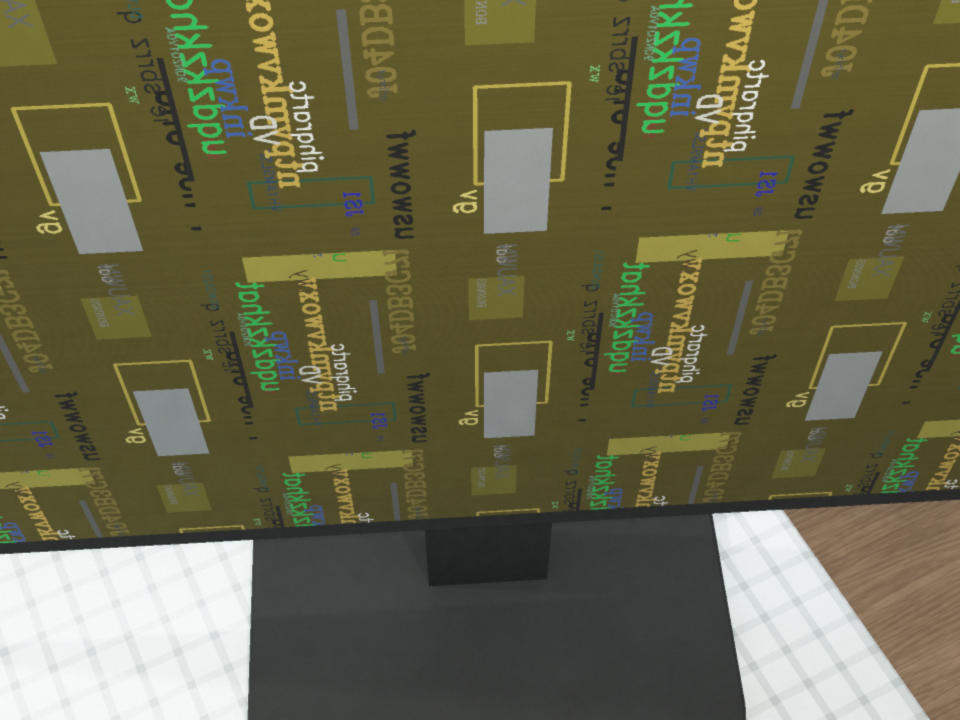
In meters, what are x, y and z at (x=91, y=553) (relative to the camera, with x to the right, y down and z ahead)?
(-0.186, 0.093, 0.666)

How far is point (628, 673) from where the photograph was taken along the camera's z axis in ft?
2.04

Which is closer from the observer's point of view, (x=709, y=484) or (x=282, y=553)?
(x=709, y=484)

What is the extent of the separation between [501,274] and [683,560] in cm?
26.5

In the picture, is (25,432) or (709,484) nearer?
(25,432)

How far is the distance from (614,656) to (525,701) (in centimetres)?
4.6

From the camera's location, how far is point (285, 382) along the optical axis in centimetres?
47.7

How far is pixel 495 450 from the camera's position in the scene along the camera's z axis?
0.53 meters

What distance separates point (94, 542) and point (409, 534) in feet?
0.51

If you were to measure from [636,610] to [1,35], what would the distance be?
1.322 feet

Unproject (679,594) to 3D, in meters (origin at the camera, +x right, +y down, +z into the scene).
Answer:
(0.092, 0.108, 0.643)

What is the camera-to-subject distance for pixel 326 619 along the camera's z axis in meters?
0.64

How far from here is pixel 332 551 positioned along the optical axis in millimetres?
655

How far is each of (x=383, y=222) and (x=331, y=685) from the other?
0.926ft

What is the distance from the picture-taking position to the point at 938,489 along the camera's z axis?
57.4 centimetres

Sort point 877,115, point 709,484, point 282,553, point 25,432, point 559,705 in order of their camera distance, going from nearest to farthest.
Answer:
point 877,115, point 25,432, point 709,484, point 559,705, point 282,553

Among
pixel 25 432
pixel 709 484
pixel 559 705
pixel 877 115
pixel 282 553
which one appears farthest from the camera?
pixel 282 553

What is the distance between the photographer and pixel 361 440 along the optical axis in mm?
512

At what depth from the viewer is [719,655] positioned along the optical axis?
62.6 cm

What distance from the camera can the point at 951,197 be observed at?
0.42 metres

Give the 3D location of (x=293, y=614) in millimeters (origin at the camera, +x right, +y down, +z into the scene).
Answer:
(-86, 117, 638)

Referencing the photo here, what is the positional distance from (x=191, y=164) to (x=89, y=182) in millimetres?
30

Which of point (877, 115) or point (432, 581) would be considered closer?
point (877, 115)
